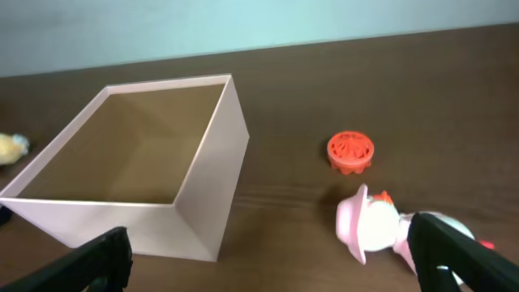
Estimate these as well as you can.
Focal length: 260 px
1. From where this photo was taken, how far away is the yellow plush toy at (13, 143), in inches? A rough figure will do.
Around 18 inches.
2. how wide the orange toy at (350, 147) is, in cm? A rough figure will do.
Looks like 5 centimeters.
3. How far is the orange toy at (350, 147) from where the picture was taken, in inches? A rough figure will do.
I'd estimate 12 inches.
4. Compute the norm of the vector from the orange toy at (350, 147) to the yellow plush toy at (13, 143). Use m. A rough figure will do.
I'd say 0.55 meters.
